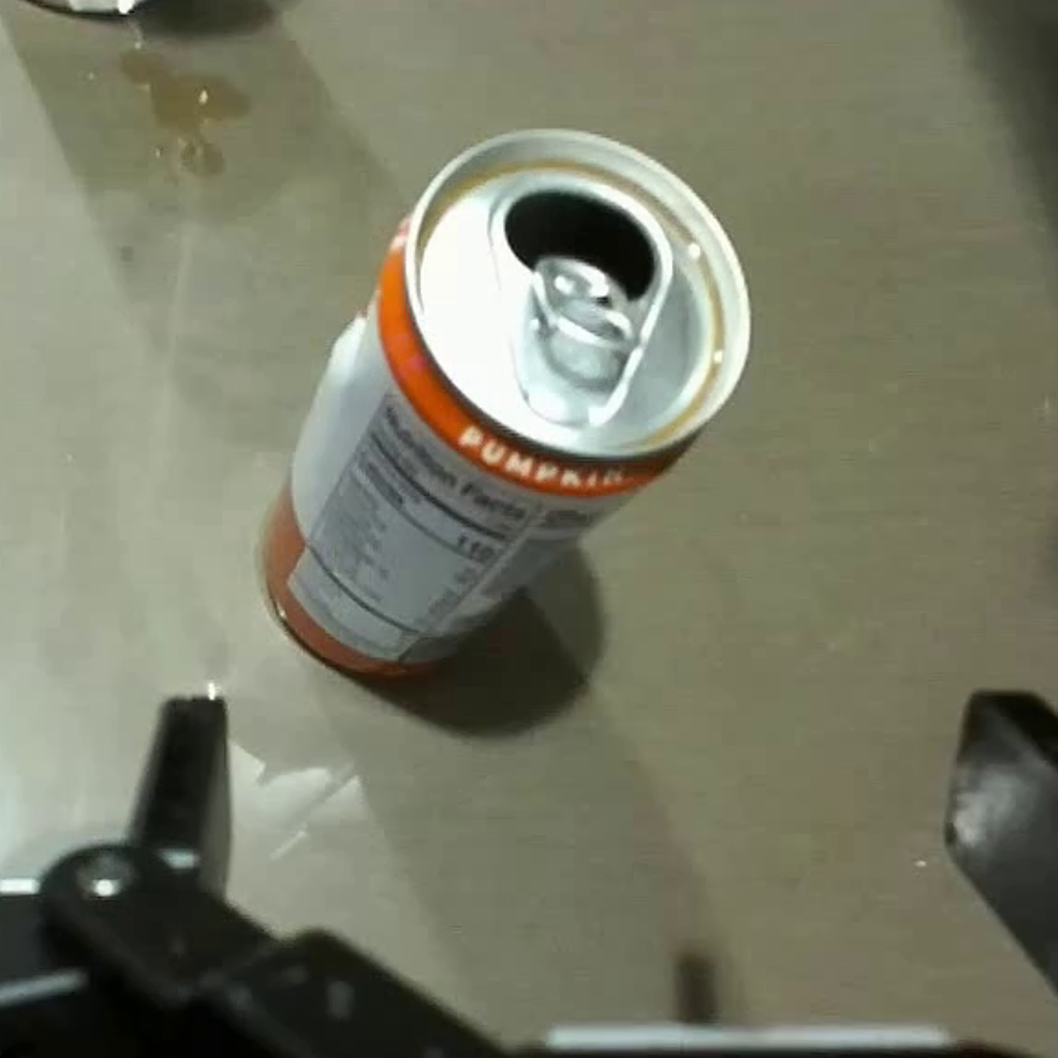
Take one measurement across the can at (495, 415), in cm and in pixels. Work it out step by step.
Real span: about 5.0 cm
Opposite edges: (367, 305), (608, 512)
Span in pixels = sqrt((608 - 367)^2 + (512 - 305)^2) = 318 px
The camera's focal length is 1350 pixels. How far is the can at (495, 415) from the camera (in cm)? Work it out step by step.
Distance = focal length * real span / span in pixels = 1350 * 5.0 / 318 = 21.2 cm
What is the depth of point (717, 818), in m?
0.323
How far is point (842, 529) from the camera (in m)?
0.353
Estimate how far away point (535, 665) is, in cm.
32.4
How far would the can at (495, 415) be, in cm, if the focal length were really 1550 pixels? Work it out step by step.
Distance = focal length * real span / span in pixels = 1550 * 5.0 / 318 = 24.4 cm
